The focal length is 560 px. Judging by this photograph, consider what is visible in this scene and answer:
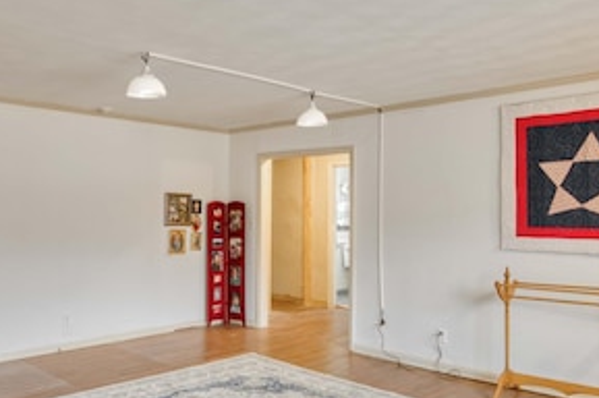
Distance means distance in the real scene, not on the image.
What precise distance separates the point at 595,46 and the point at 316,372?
3325 mm

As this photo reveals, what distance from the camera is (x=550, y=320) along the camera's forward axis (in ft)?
16.0

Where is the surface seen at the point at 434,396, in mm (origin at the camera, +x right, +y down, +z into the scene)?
(1032, 1582, 4629)

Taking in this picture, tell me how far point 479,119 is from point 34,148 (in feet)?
13.9

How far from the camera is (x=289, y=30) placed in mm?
3409

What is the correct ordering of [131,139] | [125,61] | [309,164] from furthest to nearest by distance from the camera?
[309,164] > [131,139] > [125,61]

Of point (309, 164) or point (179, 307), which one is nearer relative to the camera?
point (179, 307)

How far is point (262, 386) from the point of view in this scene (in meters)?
4.59

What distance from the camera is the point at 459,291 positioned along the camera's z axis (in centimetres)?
537

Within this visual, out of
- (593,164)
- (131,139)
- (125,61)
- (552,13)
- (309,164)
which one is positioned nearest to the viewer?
(552,13)

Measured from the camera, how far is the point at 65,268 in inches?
221

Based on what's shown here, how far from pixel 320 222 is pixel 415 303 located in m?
3.79

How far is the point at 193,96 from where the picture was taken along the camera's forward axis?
517 centimetres

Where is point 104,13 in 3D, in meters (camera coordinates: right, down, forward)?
(-1.10, -1.03, 3.02)

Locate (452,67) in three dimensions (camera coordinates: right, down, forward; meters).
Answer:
(1.09, -0.97, 4.39)

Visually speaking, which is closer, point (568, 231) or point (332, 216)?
point (568, 231)

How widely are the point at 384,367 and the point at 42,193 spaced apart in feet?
12.4

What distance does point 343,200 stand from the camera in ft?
32.9

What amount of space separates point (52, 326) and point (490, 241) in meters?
4.30

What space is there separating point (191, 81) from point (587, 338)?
3741 mm

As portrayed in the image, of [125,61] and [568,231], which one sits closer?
[125,61]

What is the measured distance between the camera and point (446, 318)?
5426 mm

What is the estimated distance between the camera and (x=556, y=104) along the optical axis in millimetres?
4857
